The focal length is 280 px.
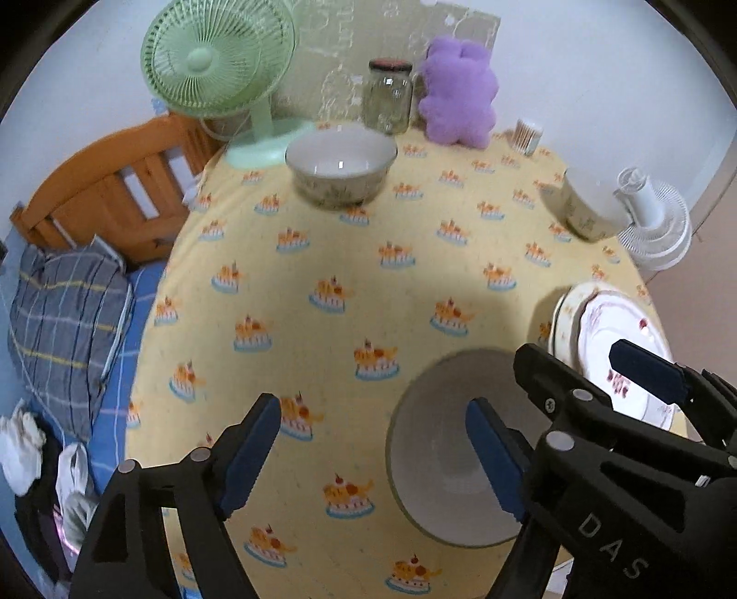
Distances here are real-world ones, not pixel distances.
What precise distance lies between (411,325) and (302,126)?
1.331 feet

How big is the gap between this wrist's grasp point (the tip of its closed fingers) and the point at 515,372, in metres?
0.07

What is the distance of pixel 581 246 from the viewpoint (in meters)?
0.32

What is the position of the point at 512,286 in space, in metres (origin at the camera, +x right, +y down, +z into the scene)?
(0.154, -0.039, 0.281)

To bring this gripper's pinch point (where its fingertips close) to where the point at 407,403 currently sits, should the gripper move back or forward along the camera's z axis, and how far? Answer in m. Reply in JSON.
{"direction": "forward", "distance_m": 0.023}

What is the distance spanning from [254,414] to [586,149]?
0.86 meters

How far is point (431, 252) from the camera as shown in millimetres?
296

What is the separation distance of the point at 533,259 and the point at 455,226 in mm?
106

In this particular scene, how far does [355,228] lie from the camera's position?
0.31 metres

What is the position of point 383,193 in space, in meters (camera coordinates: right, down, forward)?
(0.015, -0.165, 0.340)

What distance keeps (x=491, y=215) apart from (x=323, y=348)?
274mm

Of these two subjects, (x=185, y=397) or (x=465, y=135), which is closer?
(x=185, y=397)

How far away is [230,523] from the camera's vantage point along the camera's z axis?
167 mm

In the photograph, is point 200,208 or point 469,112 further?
point 469,112

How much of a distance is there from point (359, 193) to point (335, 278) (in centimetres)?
9.7

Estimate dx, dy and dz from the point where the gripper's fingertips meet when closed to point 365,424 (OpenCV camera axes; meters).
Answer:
(-0.005, 0.046, 0.084)

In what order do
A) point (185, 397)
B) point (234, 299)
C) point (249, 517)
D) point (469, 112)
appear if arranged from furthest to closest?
point (469, 112) > point (234, 299) > point (185, 397) > point (249, 517)

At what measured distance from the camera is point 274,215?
1.037 feet

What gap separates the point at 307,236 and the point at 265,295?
0.09 metres

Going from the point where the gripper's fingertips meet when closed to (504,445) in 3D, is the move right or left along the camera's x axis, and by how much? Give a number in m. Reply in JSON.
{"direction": "right", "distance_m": 0.040}

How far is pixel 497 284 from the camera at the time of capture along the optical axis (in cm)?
28.0

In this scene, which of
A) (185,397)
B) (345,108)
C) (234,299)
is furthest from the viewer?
(345,108)

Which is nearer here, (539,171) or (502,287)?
(502,287)

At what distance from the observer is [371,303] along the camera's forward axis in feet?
0.87

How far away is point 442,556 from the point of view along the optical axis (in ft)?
0.53

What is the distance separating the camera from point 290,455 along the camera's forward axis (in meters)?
0.20

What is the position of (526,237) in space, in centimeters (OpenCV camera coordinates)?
(20.2, -11.1, 32.0)
